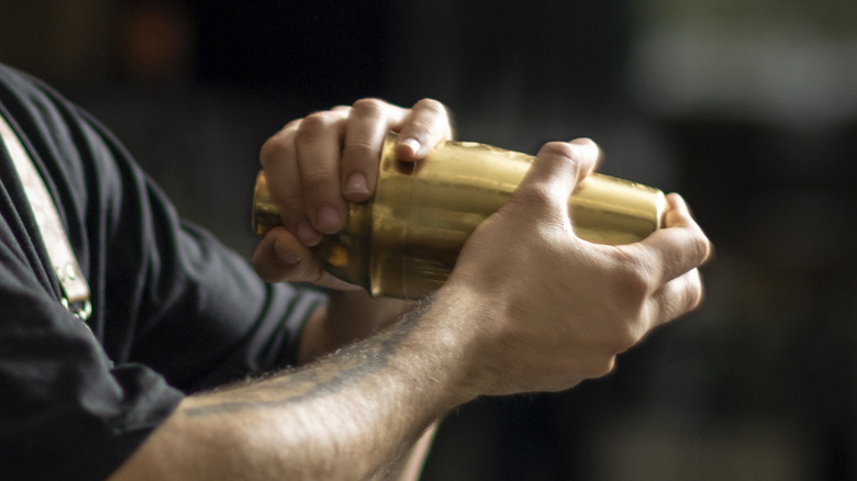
The longest visible dimension of the gold cocktail shaker is 20.5 cm.
